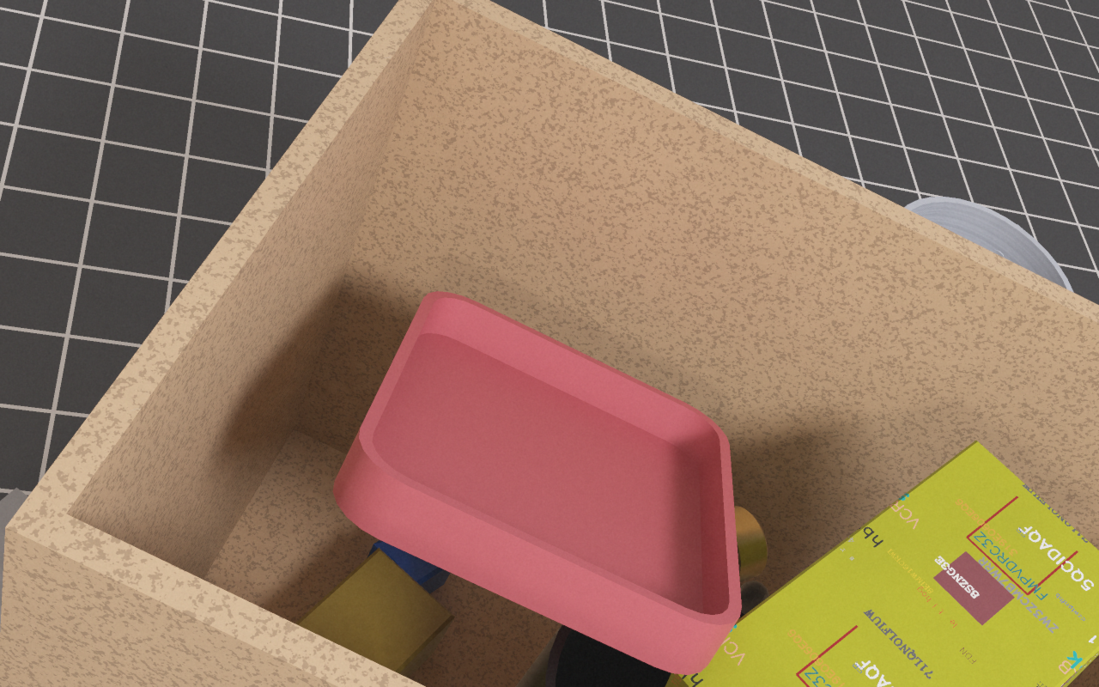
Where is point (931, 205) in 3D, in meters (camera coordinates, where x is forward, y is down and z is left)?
(0.598, -0.060, -0.166)

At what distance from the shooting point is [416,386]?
36.7cm

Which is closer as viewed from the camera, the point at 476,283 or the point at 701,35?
the point at 476,283

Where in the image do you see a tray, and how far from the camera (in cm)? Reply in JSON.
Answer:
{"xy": [551, 482], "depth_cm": 35.6}

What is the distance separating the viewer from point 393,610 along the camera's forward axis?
1.524 feet

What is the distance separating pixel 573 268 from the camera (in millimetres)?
426

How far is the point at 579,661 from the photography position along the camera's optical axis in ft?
1.493

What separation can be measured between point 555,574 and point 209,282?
98 mm

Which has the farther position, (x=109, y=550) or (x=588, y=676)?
(x=588, y=676)

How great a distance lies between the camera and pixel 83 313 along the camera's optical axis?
1.760 feet

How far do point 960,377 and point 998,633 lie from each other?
0.093 m

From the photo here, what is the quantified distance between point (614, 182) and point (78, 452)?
19.0cm

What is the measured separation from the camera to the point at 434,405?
36.2 centimetres

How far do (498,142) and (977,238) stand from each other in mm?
298

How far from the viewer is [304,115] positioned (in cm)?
64.0

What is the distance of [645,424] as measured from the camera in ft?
1.340

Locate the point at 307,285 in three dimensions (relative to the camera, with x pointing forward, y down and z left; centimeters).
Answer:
(39.4, -1.7, 6.9)
